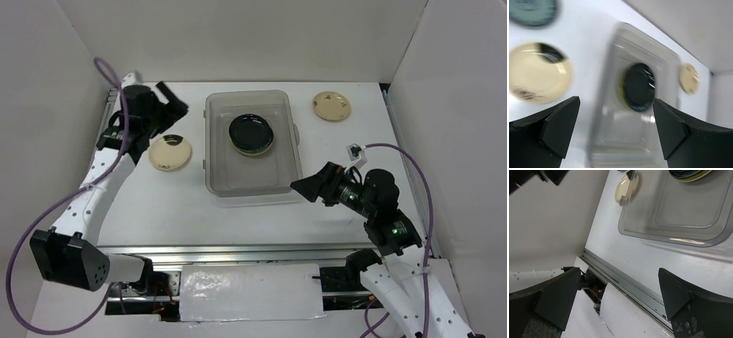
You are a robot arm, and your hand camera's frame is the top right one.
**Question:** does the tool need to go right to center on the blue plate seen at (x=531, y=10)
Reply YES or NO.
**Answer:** NO

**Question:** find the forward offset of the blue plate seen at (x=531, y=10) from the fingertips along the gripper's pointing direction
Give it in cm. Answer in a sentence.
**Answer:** For the fingertips to be even with the blue plate seen at (x=531, y=10), the arm must advance 28.0 centimetres.

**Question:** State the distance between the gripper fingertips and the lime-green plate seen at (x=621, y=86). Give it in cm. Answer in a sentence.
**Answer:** Right now, the lime-green plate seen at (x=621, y=86) is 29.3 centimetres from the gripper tips.

